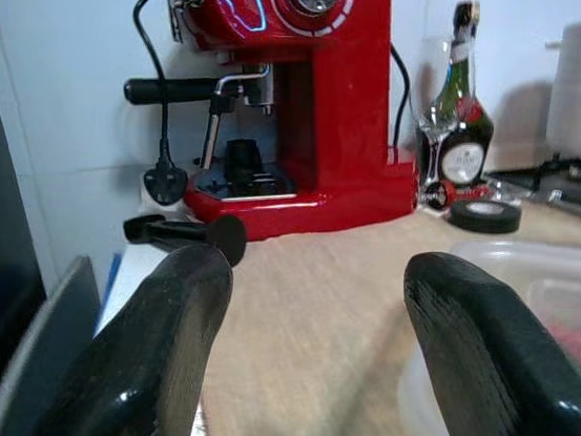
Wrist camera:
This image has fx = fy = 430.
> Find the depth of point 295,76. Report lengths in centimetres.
46.2 cm.
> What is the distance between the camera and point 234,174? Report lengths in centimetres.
52.6 cm.
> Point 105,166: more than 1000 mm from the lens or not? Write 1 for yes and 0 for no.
0
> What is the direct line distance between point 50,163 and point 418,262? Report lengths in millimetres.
560 mm.
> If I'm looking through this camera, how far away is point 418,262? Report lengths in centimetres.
9.8 cm.
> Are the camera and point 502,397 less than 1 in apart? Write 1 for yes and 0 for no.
0
